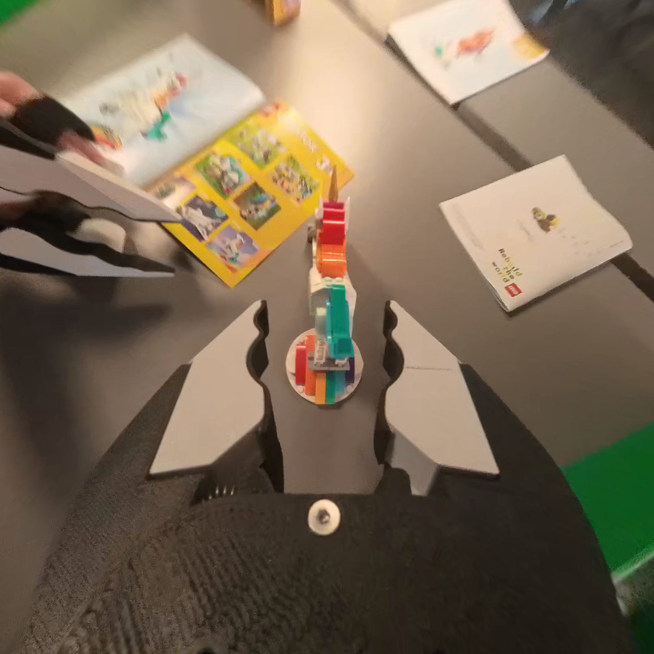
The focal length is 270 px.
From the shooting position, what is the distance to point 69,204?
0.214 meters

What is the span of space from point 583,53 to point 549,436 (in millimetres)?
2502

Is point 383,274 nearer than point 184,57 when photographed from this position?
Yes

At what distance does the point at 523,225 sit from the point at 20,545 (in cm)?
49.0

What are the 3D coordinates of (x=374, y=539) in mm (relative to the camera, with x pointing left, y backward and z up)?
(-8, -47, -37)

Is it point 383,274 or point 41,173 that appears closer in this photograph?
point 41,173

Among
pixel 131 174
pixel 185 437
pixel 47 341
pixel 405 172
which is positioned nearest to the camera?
pixel 185 437

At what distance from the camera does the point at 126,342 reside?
219mm

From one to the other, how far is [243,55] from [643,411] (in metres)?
0.541

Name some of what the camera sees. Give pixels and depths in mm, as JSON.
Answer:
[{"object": "table", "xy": [442, 124], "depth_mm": 310}, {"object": "glossy plastic unicorn", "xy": [330, 283], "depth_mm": 188}, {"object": "unicorn model", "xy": [330, 311], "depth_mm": 171}]

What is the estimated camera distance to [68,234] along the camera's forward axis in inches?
7.91

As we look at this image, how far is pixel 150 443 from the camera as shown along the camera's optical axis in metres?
0.067

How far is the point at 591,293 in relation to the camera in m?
0.277

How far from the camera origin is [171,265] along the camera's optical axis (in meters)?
0.237

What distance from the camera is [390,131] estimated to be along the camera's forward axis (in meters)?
0.299

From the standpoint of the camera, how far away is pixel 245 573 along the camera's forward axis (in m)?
0.043

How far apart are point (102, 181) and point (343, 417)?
22.6cm

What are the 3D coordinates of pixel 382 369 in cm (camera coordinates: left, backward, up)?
(-4.7, -23.6, -3.7)
